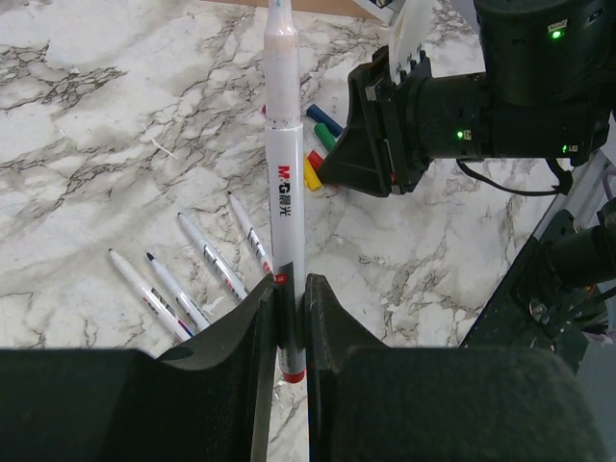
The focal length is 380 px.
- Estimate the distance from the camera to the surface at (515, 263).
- The surface at (515, 263) is at a depth of 44 cm.
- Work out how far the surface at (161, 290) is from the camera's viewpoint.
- Relative to the camera, the surface at (161, 290) sits at a depth of 26 cm.
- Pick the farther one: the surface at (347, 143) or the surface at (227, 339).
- Of the surface at (347, 143) and the surface at (227, 339), the one sitting further away is the surface at (347, 143).
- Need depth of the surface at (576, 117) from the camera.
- Relative to the camera, the surface at (576, 117) sits at a depth of 21 cm.
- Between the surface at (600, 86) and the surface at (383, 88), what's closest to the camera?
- Between the surface at (383, 88) and the surface at (600, 86), the nearer to the camera turns out to be the surface at (600, 86).
